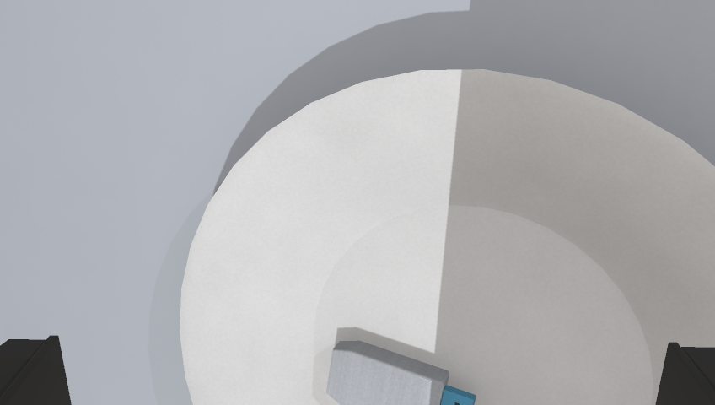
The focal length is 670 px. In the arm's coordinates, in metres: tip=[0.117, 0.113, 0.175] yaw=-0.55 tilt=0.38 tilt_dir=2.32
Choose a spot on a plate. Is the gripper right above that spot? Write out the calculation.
Plate: at (454, 245)
Going straight down, the gripper lands at: (478, 216)
Gap right in the picture ≈ -0.006 m
Gap up in the picture ≈ -0.009 m
Picture right, in the arm's axes = (cos(yaw), sin(yaw)) = (cos(-0.55), sin(-0.55)) = (0.853, -0.523)
Picture up, in the arm's axes = (-sin(yaw), cos(yaw)) = (0.523, 0.853)
Move = gap right × picture right + gap up × picture up = -0.006 × (0.853, -0.523) + (-0.009) × (0.523, 0.853) = (-0.010, -0.005) m
Target = tip + move = (0.117, 0.113) + (-0.010, -0.005) = (0.107, 0.108) m
Distance to move = √((-0.010)² + (-0.005)²) = 0.011 m
Lined up (within 0.02 m)? 0.011 < 0.02, so yes
